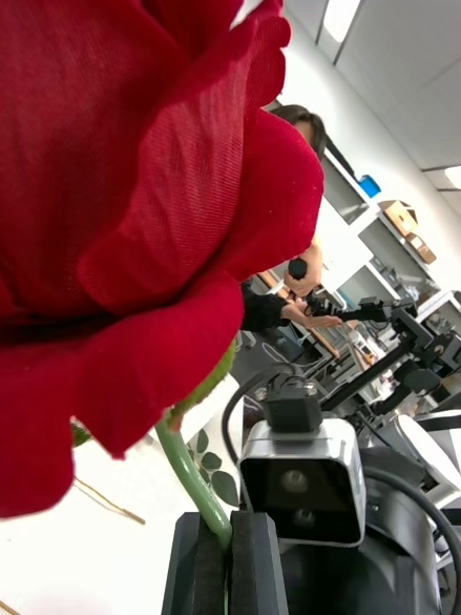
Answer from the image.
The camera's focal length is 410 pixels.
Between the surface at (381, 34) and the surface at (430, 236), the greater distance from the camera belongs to the surface at (430, 236).
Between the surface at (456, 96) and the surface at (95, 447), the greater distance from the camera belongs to the surface at (456, 96).
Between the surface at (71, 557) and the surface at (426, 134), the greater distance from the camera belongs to the surface at (426, 134).
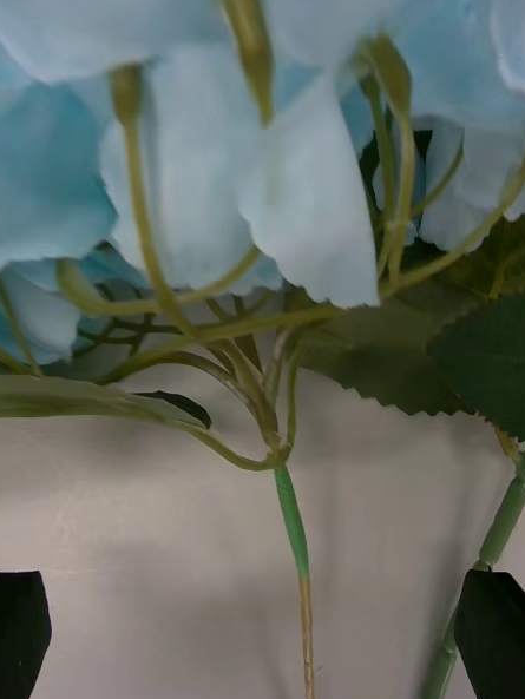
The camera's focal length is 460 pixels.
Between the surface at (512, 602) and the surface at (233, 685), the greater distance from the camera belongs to the surface at (233, 685).
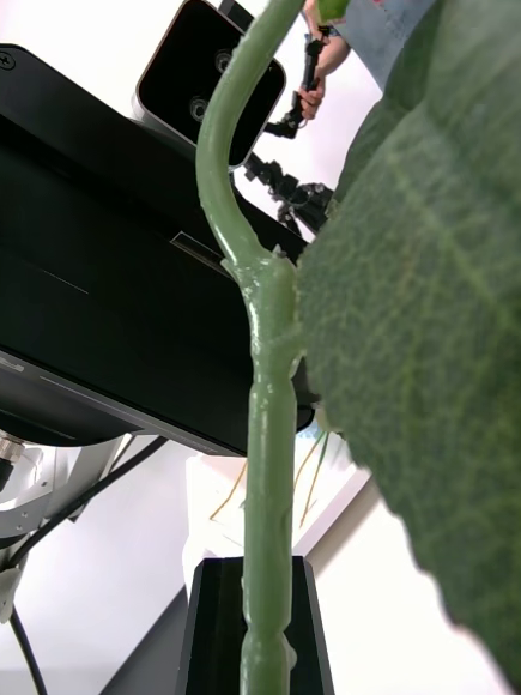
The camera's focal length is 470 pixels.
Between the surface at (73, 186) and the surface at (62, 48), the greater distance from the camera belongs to the surface at (62, 48).
